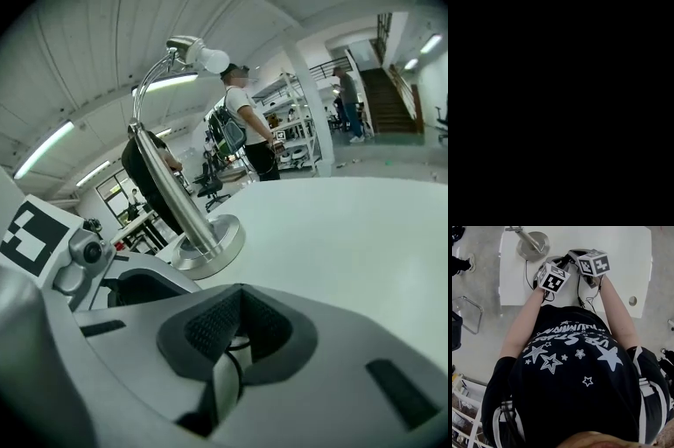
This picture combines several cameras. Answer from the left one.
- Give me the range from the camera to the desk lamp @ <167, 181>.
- The desk lamp @ <167, 181> sits about 187 mm away.
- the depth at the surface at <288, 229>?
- It's roughly 199 mm from the lens.
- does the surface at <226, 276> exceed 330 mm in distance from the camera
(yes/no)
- No.
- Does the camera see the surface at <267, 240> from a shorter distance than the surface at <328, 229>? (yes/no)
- No.
